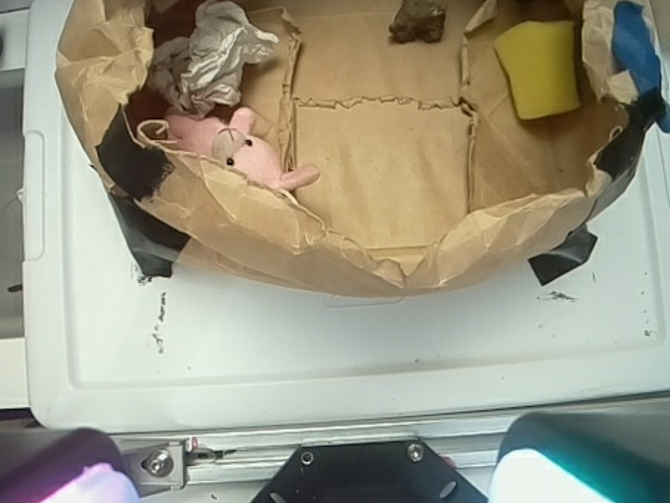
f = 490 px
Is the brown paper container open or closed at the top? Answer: Open at the top
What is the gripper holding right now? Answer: The gripper isn't holding anything.
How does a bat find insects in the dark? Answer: Most insect-eating bats make high-pitched sounds and listen for the echoes.
How much distance separates the camera from the pink bunny seen at [236, 149]? Answer: That's 24.5 cm.
Using depth, how far is the pink bunny seen at [236, 149] from the spot at pixel [351, 21]? Answer: 12.9 cm
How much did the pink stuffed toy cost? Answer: Can't tell from the photo
